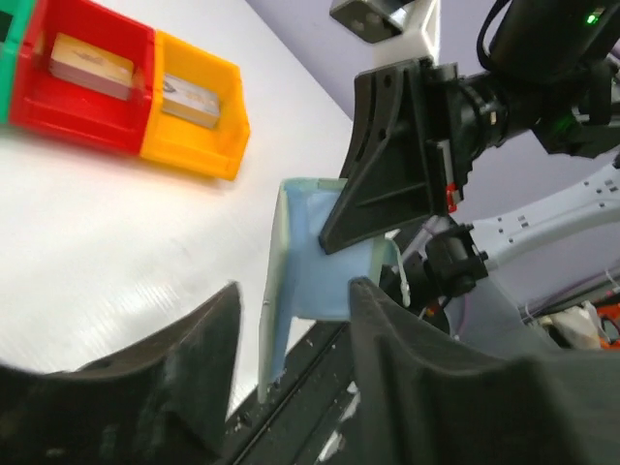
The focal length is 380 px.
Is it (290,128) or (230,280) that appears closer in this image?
(230,280)

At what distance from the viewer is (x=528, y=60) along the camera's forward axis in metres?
0.24

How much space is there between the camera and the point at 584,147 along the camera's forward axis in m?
0.29

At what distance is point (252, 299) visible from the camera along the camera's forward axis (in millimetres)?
452

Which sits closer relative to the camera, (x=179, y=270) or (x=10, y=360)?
(x=10, y=360)

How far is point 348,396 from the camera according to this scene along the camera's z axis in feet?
1.50

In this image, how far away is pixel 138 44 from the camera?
487mm

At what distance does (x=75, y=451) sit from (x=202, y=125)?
55.4 cm

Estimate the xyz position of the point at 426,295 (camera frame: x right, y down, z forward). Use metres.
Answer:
(0.177, 0.091, 0.587)

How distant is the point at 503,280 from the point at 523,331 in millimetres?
115

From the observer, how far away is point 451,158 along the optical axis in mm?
241

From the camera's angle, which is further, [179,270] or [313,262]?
[179,270]

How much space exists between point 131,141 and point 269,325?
0.31 m

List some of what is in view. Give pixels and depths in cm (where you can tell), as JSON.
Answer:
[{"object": "orange bin", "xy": [208, 145]}, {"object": "silver-grey card", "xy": [189, 97], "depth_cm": 53.5}, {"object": "red bin", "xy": [58, 111], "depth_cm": 38.3}, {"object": "tan card", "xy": [90, 60], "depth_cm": 46.6}]

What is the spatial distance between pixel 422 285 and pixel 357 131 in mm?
382

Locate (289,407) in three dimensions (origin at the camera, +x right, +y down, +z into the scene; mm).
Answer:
(-25, 184, 409)

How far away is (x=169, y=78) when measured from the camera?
20.78 inches

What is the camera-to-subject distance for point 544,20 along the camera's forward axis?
0.22 metres
